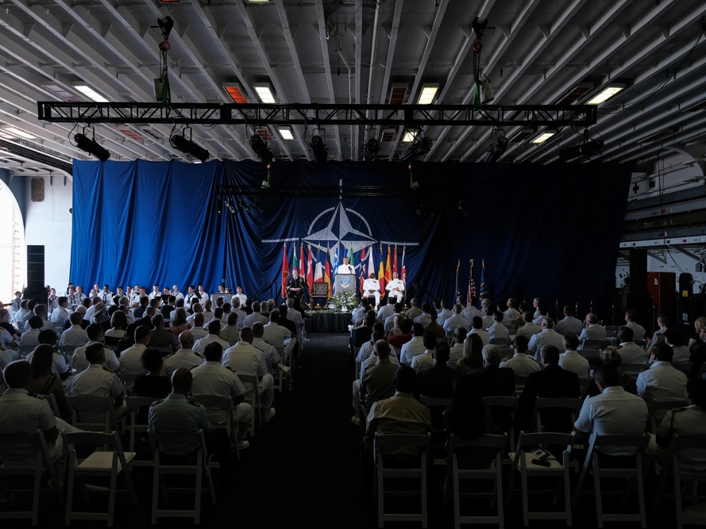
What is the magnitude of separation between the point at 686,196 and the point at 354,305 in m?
10.4

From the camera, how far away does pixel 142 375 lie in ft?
15.9

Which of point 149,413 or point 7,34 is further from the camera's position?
point 7,34

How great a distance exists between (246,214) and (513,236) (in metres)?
9.49

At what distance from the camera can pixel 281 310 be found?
9.95m

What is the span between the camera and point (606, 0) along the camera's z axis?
6.95 metres

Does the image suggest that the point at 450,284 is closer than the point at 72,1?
No

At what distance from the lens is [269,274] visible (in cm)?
1704

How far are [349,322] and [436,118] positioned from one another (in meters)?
6.55

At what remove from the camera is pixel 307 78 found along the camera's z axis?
10.1m

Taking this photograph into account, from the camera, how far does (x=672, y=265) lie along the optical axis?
1735cm

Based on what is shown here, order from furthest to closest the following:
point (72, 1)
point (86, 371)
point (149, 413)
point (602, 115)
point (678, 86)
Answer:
point (602, 115), point (678, 86), point (72, 1), point (86, 371), point (149, 413)

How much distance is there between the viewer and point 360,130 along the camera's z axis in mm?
13803

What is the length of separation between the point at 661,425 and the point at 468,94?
8.80 meters

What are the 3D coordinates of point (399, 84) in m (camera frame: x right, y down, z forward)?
(0.99, -3.82, 10.16)

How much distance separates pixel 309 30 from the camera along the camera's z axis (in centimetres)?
807

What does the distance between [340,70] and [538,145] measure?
8.50 metres

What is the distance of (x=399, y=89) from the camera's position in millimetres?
10435

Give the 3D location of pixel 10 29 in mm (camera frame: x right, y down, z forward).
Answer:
(-5348, -3672, 7366)

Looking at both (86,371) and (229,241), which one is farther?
(229,241)

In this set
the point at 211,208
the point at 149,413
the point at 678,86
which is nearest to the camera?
the point at 149,413

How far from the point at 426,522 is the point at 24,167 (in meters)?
20.7

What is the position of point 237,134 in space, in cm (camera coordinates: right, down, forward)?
(-339, -383, 1399)
